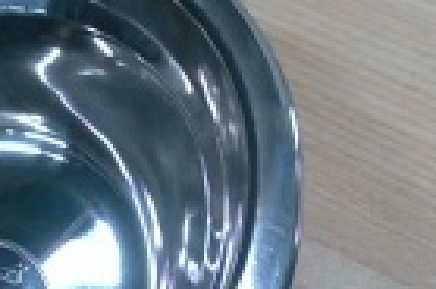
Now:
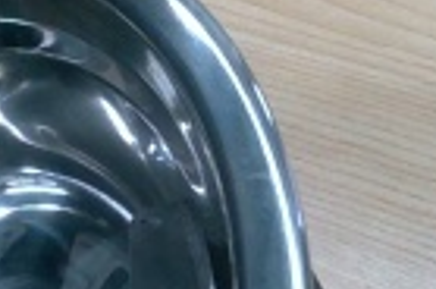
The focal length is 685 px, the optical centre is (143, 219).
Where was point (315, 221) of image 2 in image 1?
out of view
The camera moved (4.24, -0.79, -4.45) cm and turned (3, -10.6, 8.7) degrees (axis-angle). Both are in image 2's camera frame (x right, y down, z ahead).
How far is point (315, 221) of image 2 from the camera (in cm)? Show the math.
Match in image 1: out of view, so can't triangulate
Estimated depth ≈ 17.0 cm
